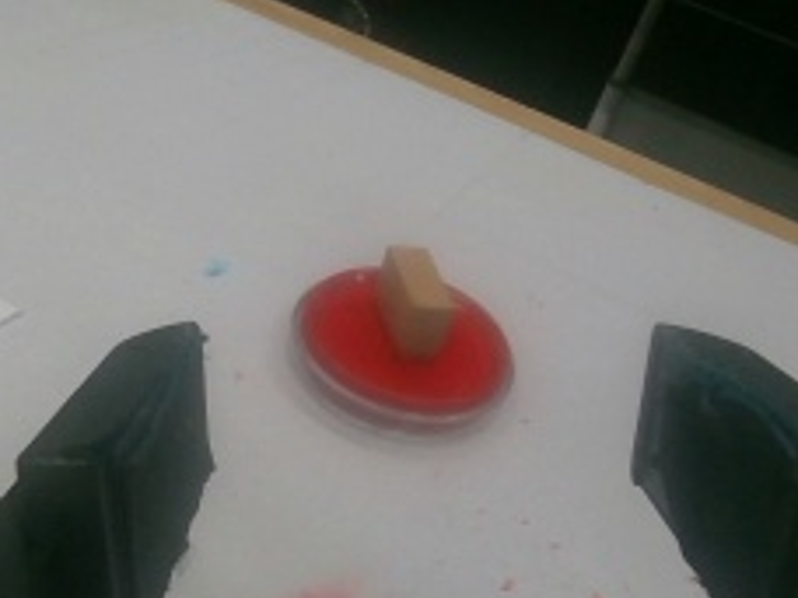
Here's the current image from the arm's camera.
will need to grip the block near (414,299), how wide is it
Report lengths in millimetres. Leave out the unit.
24

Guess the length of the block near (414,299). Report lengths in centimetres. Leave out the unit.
4.0

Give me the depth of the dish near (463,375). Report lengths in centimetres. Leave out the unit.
25.7

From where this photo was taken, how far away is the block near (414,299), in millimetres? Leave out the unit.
243

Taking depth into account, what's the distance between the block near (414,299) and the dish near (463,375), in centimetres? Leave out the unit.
3.3

